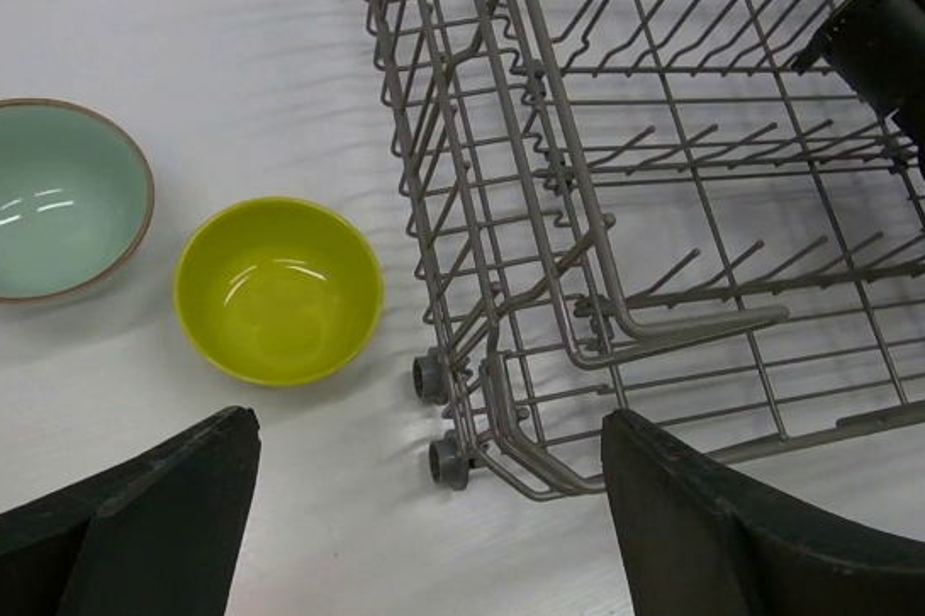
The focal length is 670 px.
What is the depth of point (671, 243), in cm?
48.4
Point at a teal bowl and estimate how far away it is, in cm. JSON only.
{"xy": [33, 192], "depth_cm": 37.6}
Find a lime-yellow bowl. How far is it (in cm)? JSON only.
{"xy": [277, 277], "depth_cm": 41.1}
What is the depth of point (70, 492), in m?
0.09
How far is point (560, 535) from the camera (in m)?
0.41
